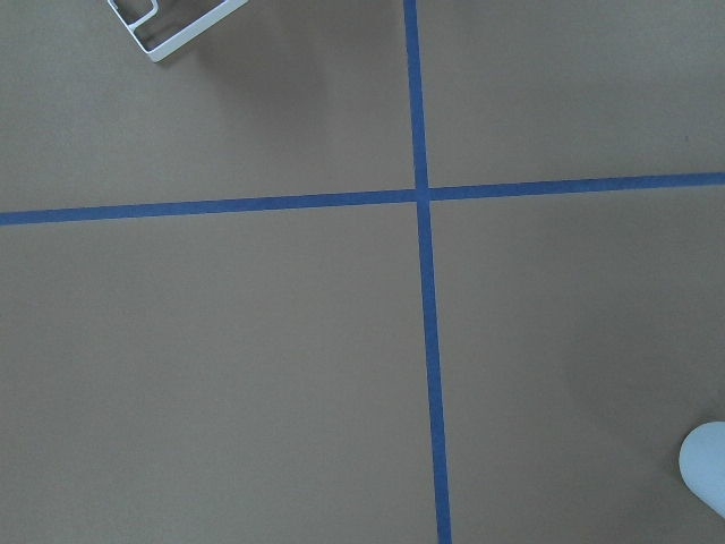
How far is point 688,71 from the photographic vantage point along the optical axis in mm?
408

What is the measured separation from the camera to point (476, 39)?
1.361ft

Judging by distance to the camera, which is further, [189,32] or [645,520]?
[189,32]

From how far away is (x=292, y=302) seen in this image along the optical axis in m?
0.401

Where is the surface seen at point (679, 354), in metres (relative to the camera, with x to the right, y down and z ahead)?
(0.234, 0.059, 0.390)

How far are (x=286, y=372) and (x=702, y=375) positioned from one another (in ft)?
1.015

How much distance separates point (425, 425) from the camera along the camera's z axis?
39.1cm

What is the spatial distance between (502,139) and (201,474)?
341 millimetres

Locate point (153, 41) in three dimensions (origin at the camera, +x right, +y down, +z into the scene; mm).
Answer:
(-167, -186, 419)

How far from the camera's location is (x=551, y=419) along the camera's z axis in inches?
15.30

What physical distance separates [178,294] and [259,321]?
0.067 m

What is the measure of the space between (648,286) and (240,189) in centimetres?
31.8

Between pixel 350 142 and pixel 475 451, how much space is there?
252 millimetres

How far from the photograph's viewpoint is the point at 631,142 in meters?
0.404

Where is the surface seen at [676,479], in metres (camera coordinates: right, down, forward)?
(0.229, 0.150, 0.383)

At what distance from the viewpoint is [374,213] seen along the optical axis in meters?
0.405

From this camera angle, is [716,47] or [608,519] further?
[716,47]

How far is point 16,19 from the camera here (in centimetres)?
42.7

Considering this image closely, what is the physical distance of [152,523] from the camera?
1.281 feet

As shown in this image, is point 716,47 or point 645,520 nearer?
point 645,520

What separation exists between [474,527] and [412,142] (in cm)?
29.1
